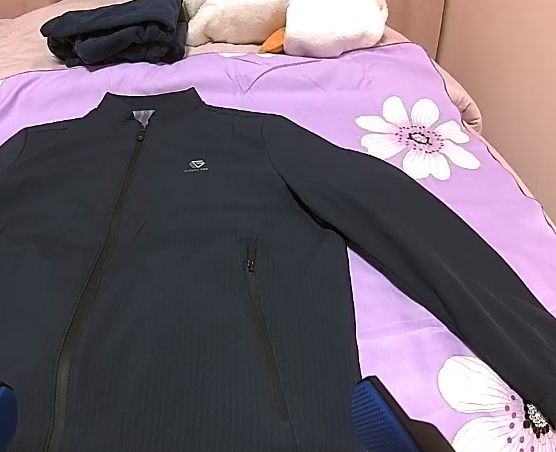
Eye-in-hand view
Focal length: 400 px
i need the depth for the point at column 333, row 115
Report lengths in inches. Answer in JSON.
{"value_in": 28.4}
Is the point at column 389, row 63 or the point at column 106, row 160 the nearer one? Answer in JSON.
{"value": "point at column 106, row 160"}
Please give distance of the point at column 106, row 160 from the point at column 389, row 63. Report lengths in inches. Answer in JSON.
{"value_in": 24.2}
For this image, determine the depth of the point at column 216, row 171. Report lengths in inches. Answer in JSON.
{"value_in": 21.4}
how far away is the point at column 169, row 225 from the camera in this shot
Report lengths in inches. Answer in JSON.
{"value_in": 17.9}
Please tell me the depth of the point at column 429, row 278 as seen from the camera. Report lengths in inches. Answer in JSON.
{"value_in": 15.9}
